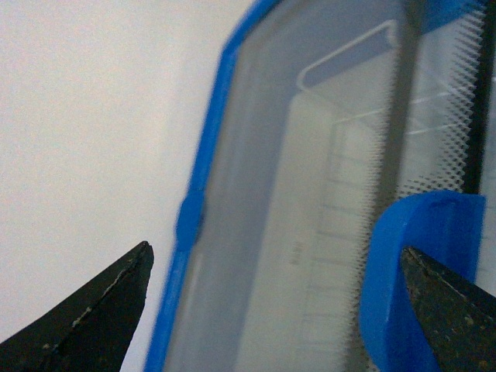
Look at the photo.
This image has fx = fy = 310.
<question>gap between jaw tips and the handle at pixel (418, 271) in centimeters? Number only.</question>
<answer>4.3</answer>
